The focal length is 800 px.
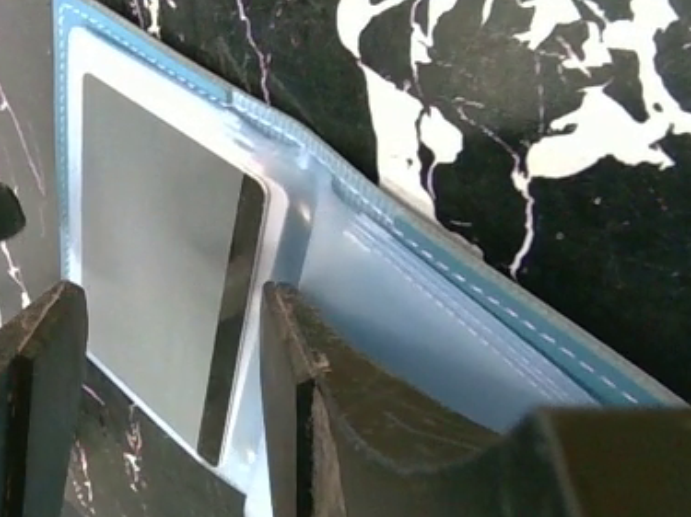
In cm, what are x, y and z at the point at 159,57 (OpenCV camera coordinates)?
(-3.8, -4.1, 15.6)

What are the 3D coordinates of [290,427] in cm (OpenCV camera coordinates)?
(-0.7, 2.0, 9.6)

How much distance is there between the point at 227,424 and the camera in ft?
0.618

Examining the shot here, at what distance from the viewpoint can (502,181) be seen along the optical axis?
0.122 metres

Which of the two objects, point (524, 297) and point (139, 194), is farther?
point (139, 194)

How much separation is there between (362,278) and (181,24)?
2.46 inches

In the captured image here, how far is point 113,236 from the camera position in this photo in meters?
0.190

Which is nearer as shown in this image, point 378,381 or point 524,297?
point 378,381

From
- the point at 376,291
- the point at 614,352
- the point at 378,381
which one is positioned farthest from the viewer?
the point at 376,291

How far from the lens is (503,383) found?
0.425 ft

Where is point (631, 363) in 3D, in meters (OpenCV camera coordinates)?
(0.039, 0.014, 0.120)

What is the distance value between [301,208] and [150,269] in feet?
0.180

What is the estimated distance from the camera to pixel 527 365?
4.94 inches

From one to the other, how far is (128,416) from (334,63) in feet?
0.497

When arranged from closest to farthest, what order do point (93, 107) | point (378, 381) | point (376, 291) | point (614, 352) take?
point (378, 381), point (614, 352), point (376, 291), point (93, 107)

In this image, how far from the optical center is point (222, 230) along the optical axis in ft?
0.524

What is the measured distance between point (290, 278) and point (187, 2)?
5.8 centimetres

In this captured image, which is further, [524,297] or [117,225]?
[117,225]

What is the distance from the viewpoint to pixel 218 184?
0.508 feet

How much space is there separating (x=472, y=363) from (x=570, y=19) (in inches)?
2.16

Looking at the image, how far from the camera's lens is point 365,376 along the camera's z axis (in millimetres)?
98

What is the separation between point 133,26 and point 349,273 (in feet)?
0.233

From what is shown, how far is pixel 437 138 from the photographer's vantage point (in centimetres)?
12.6
